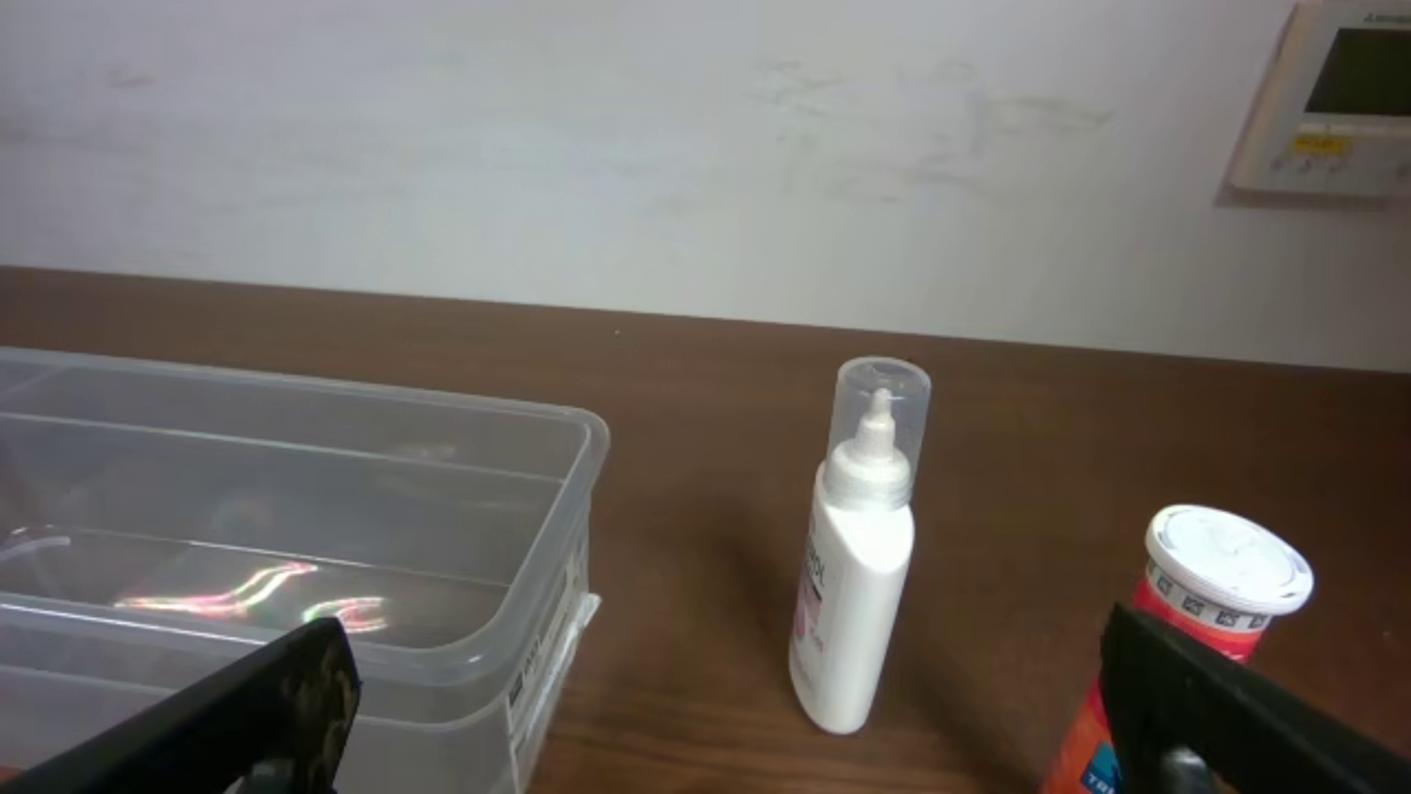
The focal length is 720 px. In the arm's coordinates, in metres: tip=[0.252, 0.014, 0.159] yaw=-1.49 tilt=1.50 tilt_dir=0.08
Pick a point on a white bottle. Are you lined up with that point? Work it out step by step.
White bottle: pixel (856, 561)
Spot straight below the gripper: below the image
Error right in the image ≈ 0.054 m
Error up in the image ≈ 0.112 m
Image right, in the arm's axes = (cos(yaw), sin(yaw)) = (cos(-1.49), sin(-1.49)) = (0.081, -0.997)
Image up, in the arm's axes = (-sin(yaw), cos(yaw)) = (0.997, 0.081)
Move = error right * image right + error up * image up = 0.054 * (0.081, -0.997) + 0.112 * (0.997, 0.081) = (0.116, -0.045) m
Target = tip + move = (0.252, 0.014) + (0.116, -0.045) = (0.368, -0.031) m
Distance to move = sqrt(0.116^2 + (-0.045)^2) = 0.124 m
Lined up (within 0.02 m)? 0.124 >= 0.02, so no
